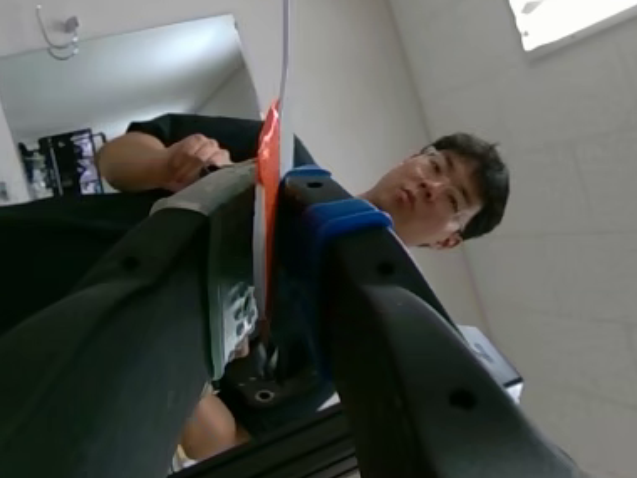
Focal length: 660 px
**Which of point (543, 257) or the person located at (438, 193) is the shorter distance from the camera?**
The person located at (438, 193) is in front.

**i need the depth for point (391, 128)**
It's about 8.9 ft away.

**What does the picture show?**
Seen from below, dark gripper jaws with a blue band hold a thin red item while a dark-haired person in a black top and glasses sits or stands behind them near a pale wall.

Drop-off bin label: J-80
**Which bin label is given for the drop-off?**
The drop-off bin label is J-80.

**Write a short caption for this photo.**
A person in glasses looks on as a dark gripper holds a red item.

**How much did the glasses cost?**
Can't tell from a photo.

